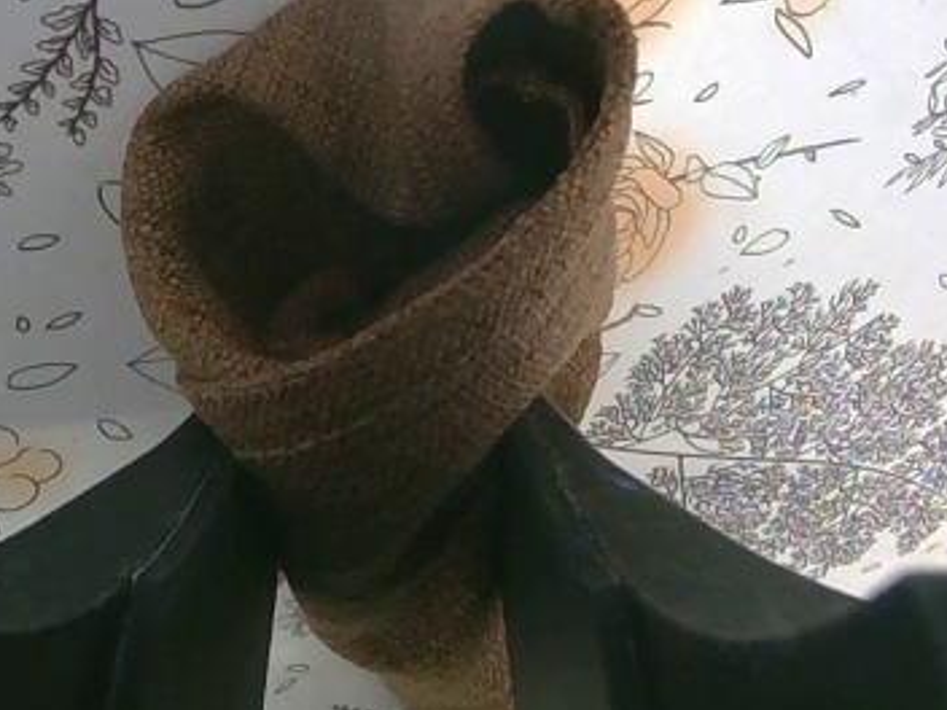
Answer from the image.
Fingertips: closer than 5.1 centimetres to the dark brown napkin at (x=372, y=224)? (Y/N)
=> Y
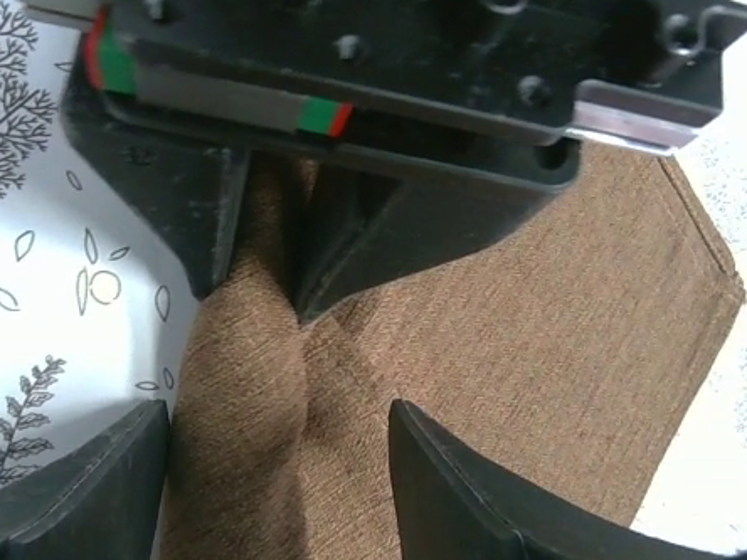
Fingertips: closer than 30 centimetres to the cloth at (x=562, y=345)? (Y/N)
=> Y
